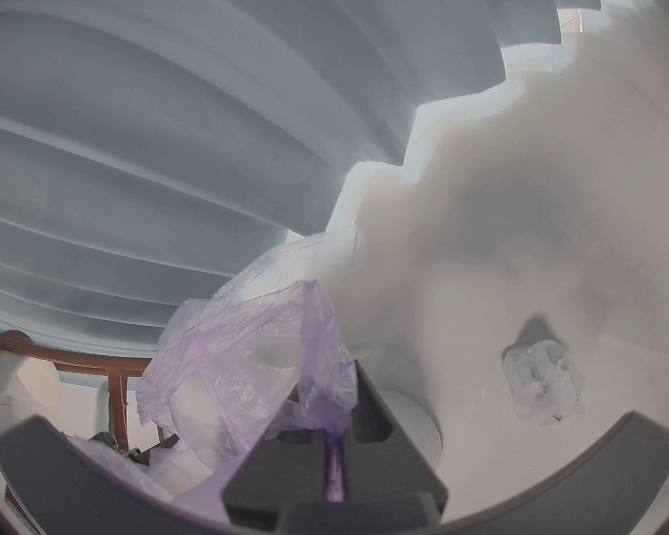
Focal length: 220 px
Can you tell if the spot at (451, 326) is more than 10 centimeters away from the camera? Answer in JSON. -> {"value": true}
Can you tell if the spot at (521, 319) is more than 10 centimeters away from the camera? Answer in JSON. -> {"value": true}
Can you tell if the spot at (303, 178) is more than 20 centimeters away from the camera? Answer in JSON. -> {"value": true}
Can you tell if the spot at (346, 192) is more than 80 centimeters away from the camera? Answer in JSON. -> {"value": false}
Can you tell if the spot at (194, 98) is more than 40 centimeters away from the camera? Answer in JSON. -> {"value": false}
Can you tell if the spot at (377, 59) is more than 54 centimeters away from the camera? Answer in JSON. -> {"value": false}
